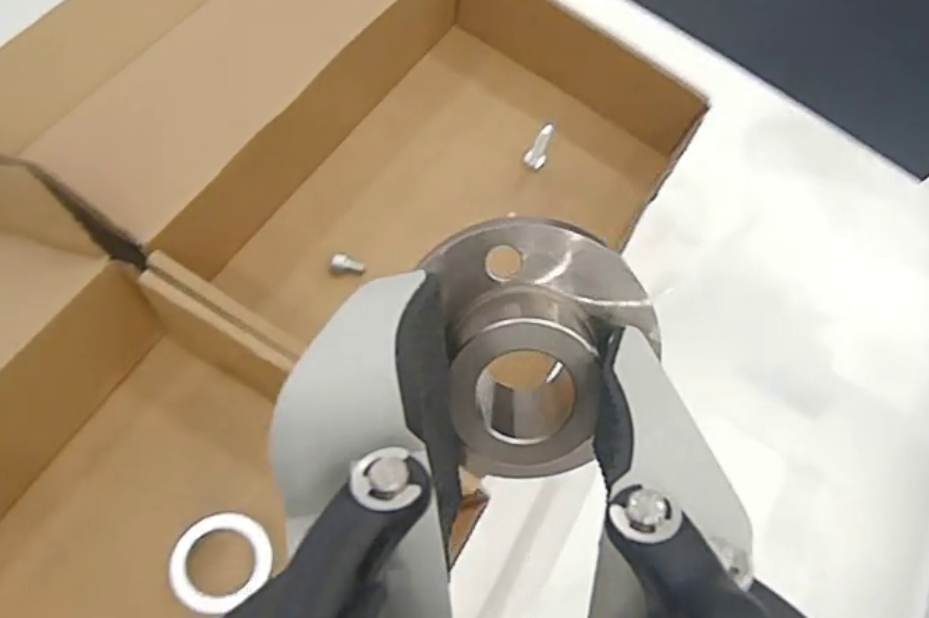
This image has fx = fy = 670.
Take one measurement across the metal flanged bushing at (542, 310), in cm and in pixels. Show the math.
Real span ≈ 5.2 cm
Opposite edges: (525, 218), (571, 468)
Apparent span = √((571 − 525)² + (468 − 218)²) = 254 px
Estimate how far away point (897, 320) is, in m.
0.527
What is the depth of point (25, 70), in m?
0.461
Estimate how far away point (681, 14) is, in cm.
120.9
